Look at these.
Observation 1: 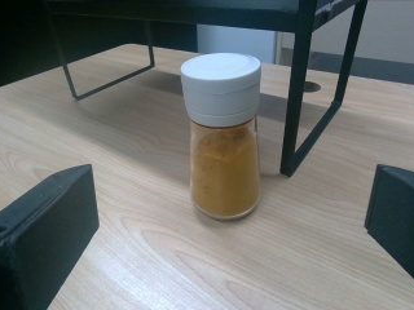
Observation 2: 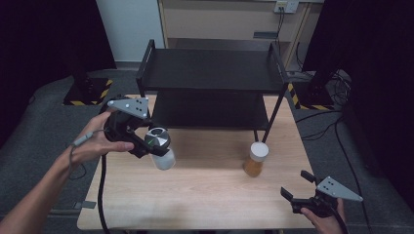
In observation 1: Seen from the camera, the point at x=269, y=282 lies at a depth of 22.9 centimetres.
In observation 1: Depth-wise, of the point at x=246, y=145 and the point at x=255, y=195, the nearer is the point at x=246, y=145.
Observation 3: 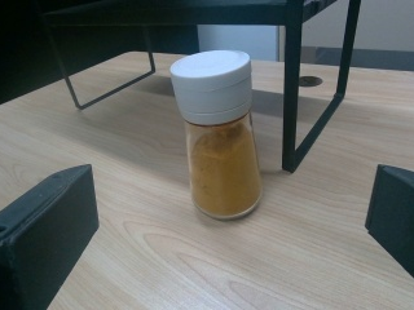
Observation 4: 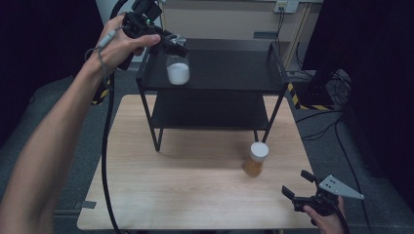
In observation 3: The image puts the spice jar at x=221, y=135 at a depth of 23.0 centimetres.
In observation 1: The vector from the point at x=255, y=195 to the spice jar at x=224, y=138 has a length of 8.0 centimetres.
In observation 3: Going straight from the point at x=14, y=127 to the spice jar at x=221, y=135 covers 48.6 centimetres.
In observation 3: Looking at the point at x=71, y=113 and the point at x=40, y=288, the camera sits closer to the point at x=40, y=288.
